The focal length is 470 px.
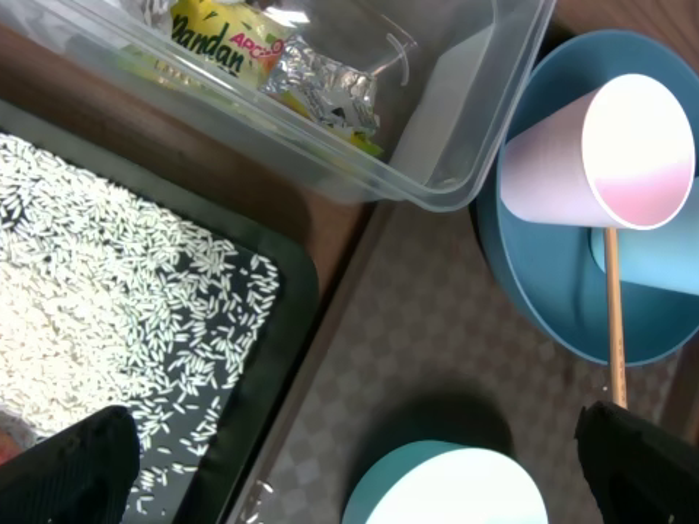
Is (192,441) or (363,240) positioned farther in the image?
(363,240)

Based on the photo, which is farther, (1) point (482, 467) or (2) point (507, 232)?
(2) point (507, 232)

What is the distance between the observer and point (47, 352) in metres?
0.216

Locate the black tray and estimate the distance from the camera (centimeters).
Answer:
(267,350), 25.2 centimeters

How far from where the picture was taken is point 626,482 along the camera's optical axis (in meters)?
0.080

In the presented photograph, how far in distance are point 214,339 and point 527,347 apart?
201 millimetres

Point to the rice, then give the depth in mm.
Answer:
(32, 262), 215 mm

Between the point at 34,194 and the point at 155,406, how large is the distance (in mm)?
115

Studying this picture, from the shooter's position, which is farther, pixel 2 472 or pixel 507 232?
pixel 507 232

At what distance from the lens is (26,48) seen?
218 mm

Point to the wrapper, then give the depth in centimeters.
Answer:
(227, 51), 23.5 centimeters

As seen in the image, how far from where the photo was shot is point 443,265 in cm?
29.1

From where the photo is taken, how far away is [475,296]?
0.299 m

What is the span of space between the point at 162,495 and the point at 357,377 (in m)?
0.116

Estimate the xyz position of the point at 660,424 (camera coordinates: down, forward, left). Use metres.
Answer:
(0.125, 0.356, -0.238)

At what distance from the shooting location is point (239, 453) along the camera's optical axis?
0.800 feet

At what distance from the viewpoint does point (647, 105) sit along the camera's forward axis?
9.38 inches

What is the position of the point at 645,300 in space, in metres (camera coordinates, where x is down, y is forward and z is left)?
(0.027, 0.322, -0.205)

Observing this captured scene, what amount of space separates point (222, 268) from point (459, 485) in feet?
0.548

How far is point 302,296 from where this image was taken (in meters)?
0.258
